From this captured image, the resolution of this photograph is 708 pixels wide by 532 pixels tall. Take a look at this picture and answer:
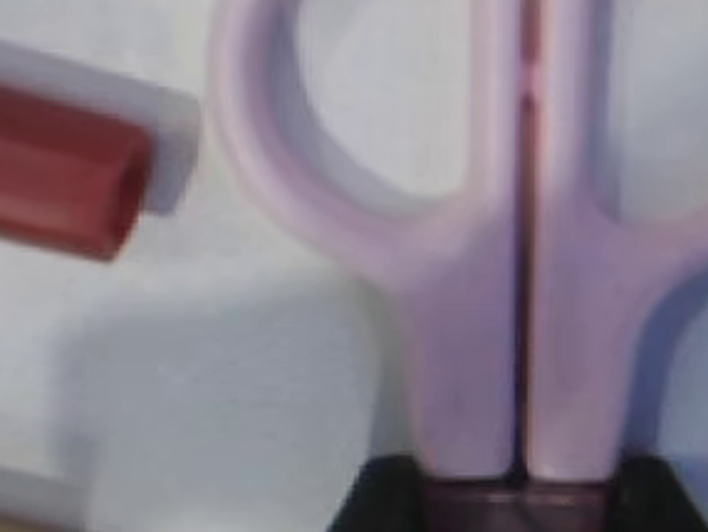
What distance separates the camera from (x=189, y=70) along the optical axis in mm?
109

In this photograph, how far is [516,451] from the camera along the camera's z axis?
0.115 metres

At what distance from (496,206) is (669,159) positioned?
0.016 metres

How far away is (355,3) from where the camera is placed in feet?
0.340

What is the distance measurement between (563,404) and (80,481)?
49mm

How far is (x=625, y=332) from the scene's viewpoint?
10.7cm

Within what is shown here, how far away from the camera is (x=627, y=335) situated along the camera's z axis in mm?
107

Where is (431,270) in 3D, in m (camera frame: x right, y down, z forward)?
(0.007, 0.000, 0.107)

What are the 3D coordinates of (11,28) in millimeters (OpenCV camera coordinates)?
(-29, -21, 110)

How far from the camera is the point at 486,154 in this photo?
0.341 feet

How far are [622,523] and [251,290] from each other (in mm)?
40

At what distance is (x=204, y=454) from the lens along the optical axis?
0.401 feet

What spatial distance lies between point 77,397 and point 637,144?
0.192 ft

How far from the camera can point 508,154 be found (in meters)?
0.104

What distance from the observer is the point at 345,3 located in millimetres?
104

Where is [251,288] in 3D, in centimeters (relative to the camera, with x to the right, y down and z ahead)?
(-0.9, 0.2, 11.6)

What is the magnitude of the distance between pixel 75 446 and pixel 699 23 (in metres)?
0.072

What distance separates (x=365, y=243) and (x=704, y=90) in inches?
1.29
